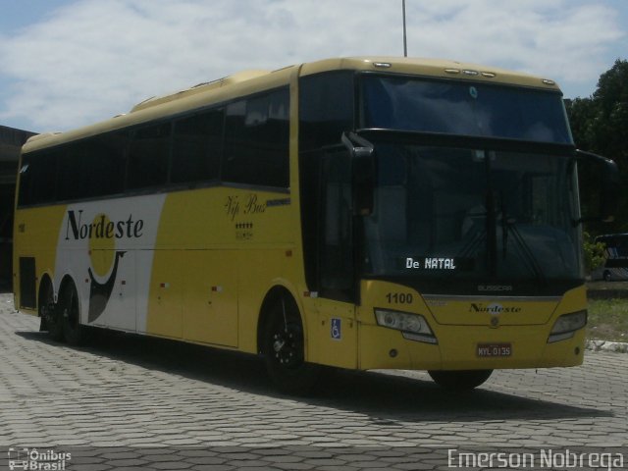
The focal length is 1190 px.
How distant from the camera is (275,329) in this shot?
43.4ft

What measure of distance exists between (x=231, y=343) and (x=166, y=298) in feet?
7.65

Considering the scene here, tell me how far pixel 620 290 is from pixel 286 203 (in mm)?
26110

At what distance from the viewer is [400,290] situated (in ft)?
37.3

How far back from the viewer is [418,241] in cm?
1146

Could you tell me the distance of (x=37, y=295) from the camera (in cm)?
2164

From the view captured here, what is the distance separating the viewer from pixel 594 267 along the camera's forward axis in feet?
129

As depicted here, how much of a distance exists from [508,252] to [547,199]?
78 cm

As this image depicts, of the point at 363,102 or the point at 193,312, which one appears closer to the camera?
the point at 363,102

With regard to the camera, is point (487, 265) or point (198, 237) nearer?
point (487, 265)

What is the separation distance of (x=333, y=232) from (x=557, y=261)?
2319 millimetres

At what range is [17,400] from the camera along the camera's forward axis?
39.4 feet

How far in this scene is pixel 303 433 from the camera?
9.65m

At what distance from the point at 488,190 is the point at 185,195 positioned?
5094 mm

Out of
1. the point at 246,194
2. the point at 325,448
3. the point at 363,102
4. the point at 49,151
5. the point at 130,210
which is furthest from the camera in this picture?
the point at 49,151

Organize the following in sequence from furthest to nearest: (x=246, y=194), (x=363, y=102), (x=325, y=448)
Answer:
(x=246, y=194) → (x=363, y=102) → (x=325, y=448)

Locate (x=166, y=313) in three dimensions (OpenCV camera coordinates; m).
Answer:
(-2.02, 1.07, 16.28)

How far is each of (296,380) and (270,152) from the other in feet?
8.35

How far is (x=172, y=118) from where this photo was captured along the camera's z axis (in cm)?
1645

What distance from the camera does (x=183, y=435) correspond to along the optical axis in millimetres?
9469

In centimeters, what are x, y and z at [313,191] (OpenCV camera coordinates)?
(-1, -45, 1228)

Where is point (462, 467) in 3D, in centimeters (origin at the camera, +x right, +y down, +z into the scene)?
(100, 156, 798)
